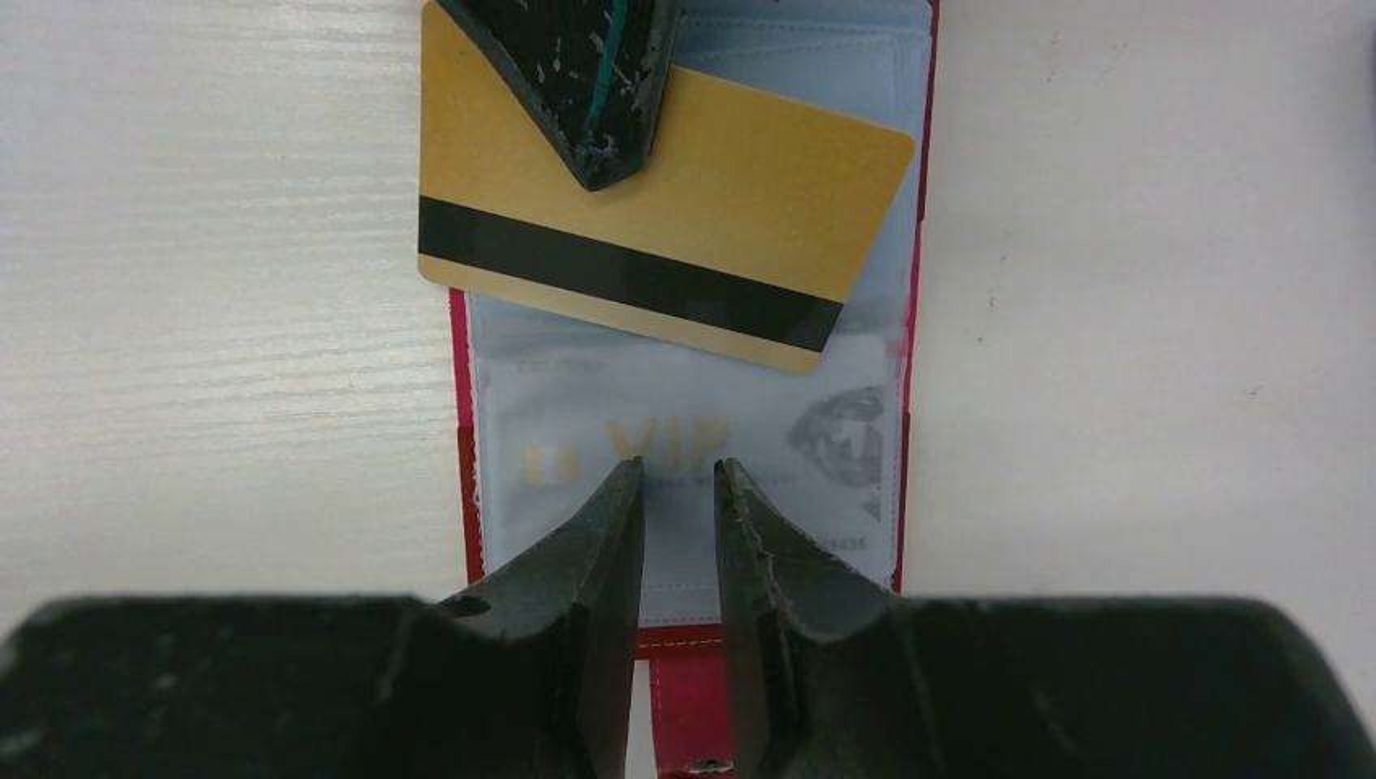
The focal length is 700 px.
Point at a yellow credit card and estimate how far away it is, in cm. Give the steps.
Position in the image: (705, 258)
Edges: (422, 139), (865, 256)
Span in the image = sqrt((865 - 422)^2 + (256 - 139)^2) = 458 px
True span: about 8.2 cm
Depth = focal length * true span / span in the image = 700 * 8.2 / 458 = 12.5 cm
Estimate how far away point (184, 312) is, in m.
0.143
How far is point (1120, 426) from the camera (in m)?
0.176
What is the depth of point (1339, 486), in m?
0.188
